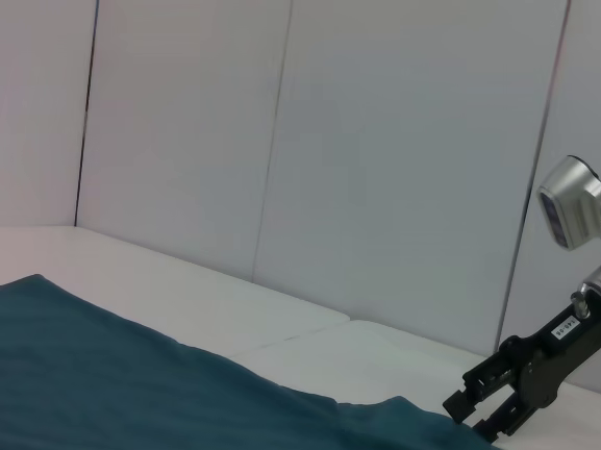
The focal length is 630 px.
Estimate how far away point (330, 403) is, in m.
0.542
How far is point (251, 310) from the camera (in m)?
0.821
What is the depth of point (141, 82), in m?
1.062
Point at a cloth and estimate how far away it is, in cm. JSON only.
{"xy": [117, 410], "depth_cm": 47.8}
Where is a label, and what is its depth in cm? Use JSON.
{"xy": [570, 323], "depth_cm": 51.9}
